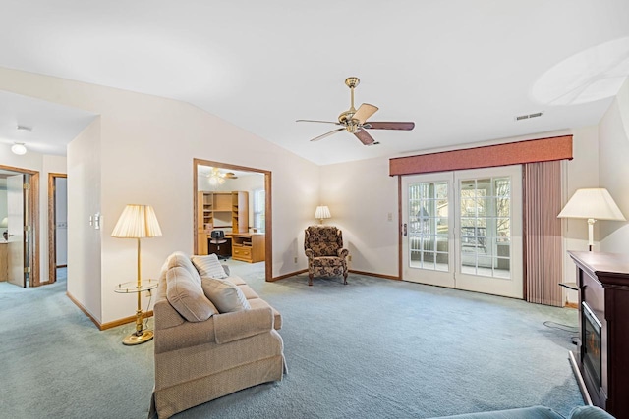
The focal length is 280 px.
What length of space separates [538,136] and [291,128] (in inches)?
146

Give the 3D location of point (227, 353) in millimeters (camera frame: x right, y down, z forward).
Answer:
(-642, 1066, 2049)

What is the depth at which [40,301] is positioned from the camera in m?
4.20

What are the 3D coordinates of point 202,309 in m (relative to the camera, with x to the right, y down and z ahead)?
(-0.79, 0.71, 1.96)

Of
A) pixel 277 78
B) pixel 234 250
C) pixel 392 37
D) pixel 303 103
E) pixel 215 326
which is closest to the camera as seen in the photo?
pixel 215 326

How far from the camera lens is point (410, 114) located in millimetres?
3838

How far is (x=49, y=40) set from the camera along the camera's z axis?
94.7 inches

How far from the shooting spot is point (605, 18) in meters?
2.02

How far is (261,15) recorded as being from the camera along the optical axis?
220 centimetres

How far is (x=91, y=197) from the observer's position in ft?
11.7

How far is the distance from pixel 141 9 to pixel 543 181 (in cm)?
512

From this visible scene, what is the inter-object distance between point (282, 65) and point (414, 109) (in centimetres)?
184

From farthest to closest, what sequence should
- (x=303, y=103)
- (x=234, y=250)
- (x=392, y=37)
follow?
(x=234, y=250), (x=303, y=103), (x=392, y=37)

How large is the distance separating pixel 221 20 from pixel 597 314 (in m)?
3.45

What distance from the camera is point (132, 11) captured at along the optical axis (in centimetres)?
212

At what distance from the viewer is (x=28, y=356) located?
2625 millimetres

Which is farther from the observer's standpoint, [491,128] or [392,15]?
[491,128]

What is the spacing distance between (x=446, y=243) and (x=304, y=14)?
4.25m

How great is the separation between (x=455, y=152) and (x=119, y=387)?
524 cm

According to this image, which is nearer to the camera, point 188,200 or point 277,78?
point 277,78

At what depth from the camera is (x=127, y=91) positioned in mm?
3455

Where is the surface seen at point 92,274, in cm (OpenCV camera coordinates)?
(-283, 83, 354)

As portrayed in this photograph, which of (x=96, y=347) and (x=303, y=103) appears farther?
(x=303, y=103)
